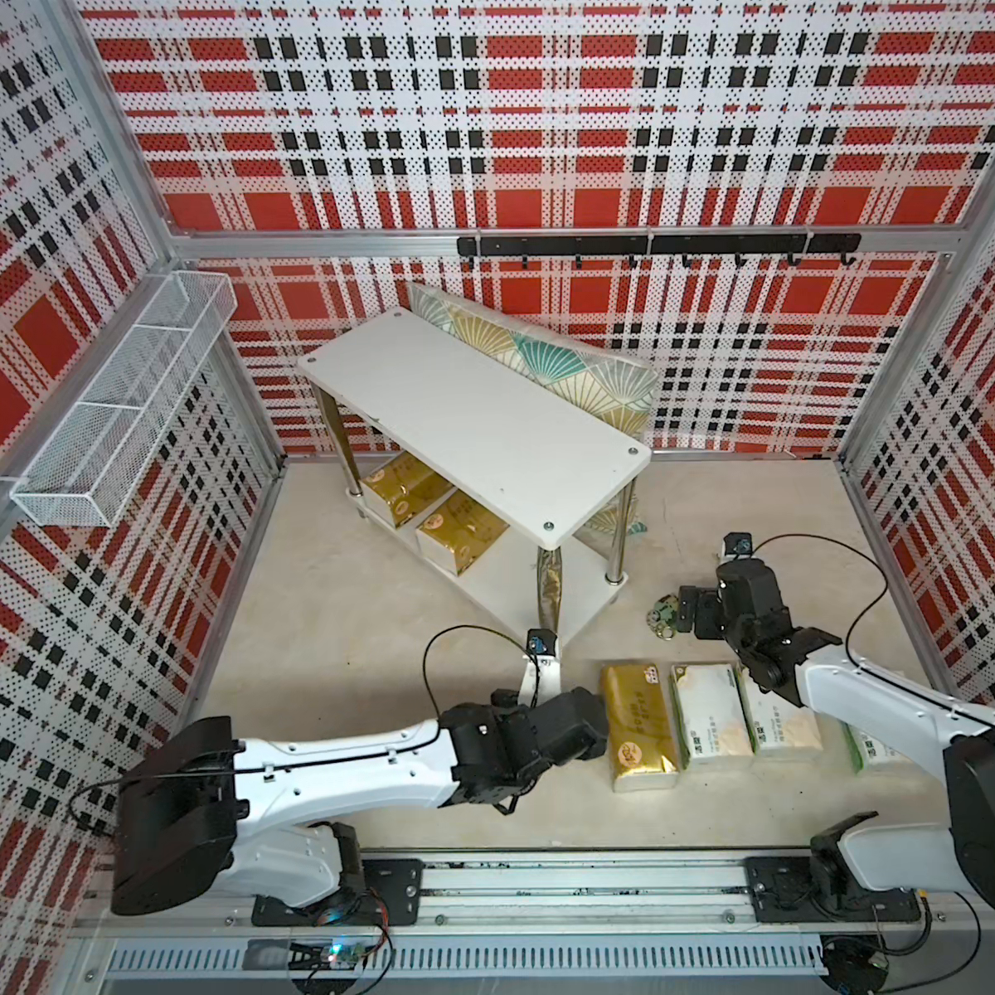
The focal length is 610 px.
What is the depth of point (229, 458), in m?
1.124
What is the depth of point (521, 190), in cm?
87.3
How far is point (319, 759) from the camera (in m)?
0.465
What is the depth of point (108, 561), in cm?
80.3
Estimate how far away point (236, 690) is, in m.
0.936
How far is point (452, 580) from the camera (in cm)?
97.3
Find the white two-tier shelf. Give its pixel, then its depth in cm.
(507, 492), 71.9 cm
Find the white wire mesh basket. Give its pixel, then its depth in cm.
(82, 473), 69.8 cm
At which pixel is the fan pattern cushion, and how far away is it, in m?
(623, 396), 0.811 m
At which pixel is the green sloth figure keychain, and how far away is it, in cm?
(663, 618), 98.6 cm
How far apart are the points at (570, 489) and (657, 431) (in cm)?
60.6
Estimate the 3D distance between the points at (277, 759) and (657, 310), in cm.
89.0
